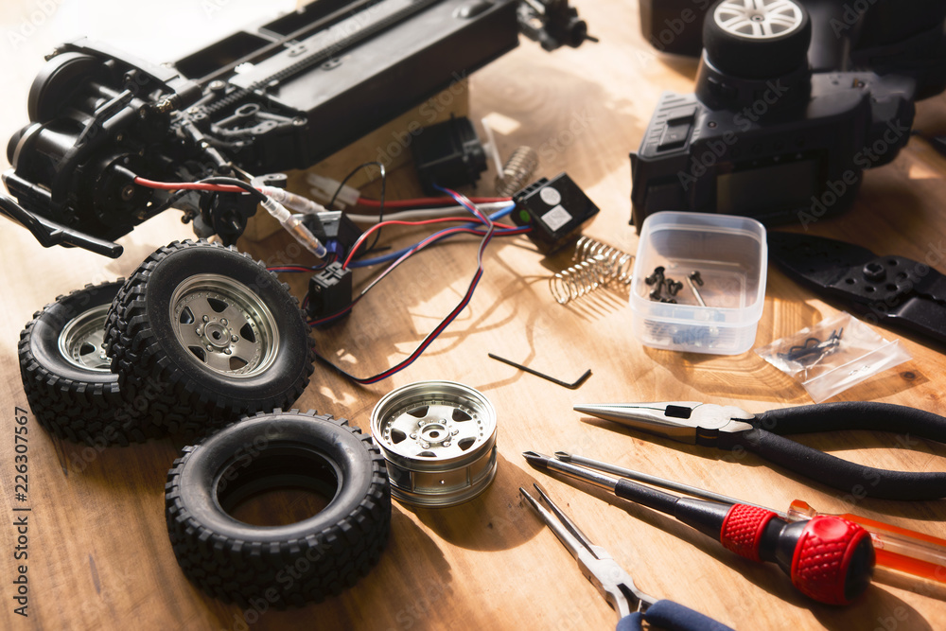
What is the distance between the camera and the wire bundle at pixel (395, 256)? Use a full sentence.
In this image, the depth of the wire bundle at pixel (395, 256) is roughly 24.4 in.
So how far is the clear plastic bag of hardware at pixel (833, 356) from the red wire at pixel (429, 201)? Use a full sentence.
The estimated distance from the red wire at pixel (429, 201) to the clear plastic bag of hardware at pixel (833, 356) is 8.9 in.
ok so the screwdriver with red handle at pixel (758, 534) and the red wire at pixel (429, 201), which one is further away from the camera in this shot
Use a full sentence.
Given the screwdriver with red handle at pixel (758, 534) and the red wire at pixel (429, 201), the farther one from the lens is the red wire.
